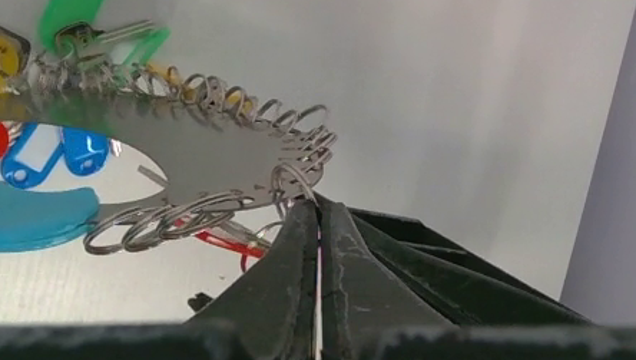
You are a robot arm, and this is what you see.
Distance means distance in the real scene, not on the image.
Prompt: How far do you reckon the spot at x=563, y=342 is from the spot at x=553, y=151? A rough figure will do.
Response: 666 mm.

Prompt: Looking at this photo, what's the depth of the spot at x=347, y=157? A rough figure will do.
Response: 443 mm.

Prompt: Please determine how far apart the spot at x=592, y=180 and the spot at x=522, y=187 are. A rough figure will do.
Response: 212 mm.

